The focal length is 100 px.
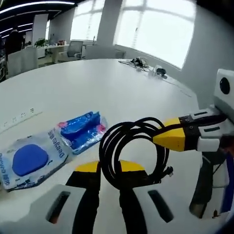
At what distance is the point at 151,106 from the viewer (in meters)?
0.483

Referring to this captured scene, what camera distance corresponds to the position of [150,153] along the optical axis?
28.1cm

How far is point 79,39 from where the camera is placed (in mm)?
2770

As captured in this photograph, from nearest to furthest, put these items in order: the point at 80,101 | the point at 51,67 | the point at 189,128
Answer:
the point at 189,128
the point at 80,101
the point at 51,67

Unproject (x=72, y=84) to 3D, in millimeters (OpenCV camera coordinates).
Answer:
(-223, -166, 472)

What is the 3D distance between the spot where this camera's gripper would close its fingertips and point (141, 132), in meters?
0.057

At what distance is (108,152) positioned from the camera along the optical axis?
4.88 inches

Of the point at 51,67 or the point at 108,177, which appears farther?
the point at 51,67

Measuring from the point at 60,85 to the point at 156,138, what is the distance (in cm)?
49.8

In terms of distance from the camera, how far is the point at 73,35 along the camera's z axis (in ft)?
9.202

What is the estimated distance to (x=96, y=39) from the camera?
7.588ft

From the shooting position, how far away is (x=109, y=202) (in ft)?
0.523

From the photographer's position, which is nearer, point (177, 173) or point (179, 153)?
point (177, 173)

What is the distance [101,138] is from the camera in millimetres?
278

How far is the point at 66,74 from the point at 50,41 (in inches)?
223.64

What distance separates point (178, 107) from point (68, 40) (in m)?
4.737

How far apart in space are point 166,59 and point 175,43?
0.413 meters

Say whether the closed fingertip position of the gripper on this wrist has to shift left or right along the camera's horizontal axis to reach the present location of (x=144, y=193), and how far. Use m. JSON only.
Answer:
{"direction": "right", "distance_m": 0.030}

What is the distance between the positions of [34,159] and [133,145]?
10.62 inches

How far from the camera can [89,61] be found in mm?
897

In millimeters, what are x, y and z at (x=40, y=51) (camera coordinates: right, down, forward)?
(-3729, -3258, 3233)

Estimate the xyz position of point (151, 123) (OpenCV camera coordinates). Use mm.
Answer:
(133, 25, 383)

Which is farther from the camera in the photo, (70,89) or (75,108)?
(70,89)

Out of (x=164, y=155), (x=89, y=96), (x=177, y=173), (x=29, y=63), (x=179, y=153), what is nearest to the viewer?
(x=164, y=155)

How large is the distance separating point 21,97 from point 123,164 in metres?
0.515

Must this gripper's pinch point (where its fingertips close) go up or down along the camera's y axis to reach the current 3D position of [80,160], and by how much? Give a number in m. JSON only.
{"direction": "down", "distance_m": 0.056}

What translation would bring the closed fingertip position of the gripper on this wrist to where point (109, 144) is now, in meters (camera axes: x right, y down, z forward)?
(0.003, -0.014, 0.003)
